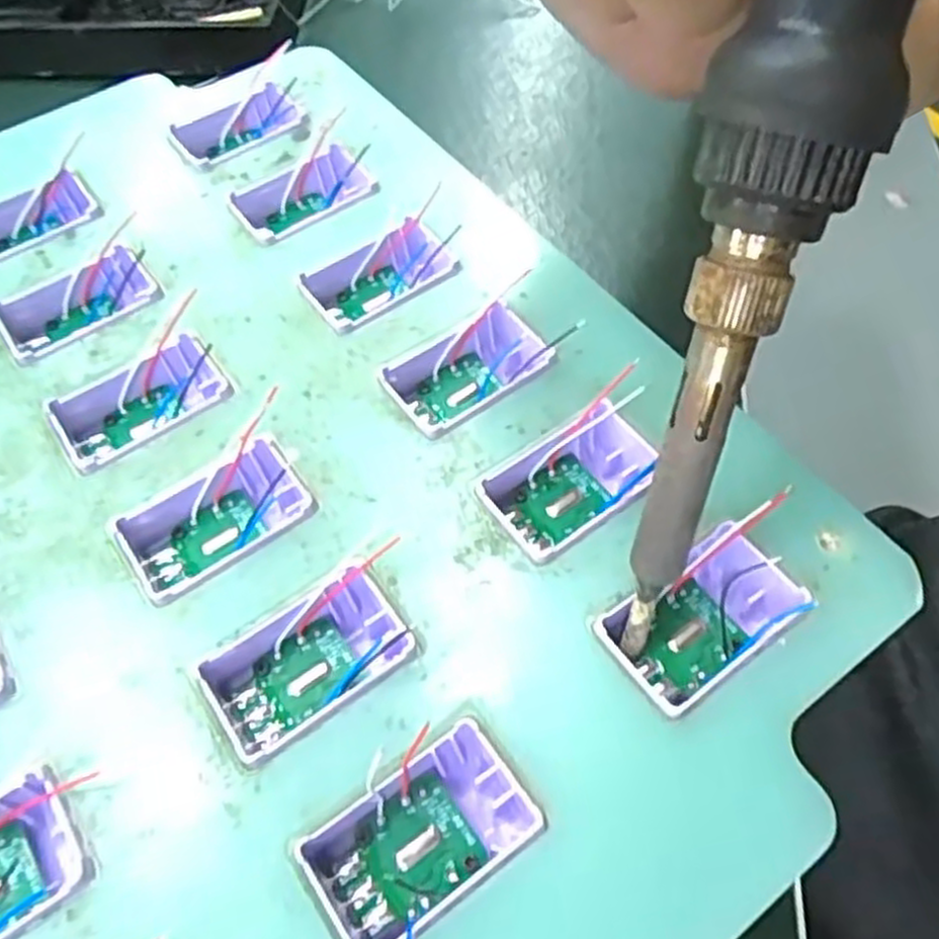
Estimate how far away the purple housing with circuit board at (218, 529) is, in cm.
14.5
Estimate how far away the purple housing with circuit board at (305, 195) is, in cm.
18.9
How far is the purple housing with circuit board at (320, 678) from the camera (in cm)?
13.1
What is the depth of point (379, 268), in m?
0.17
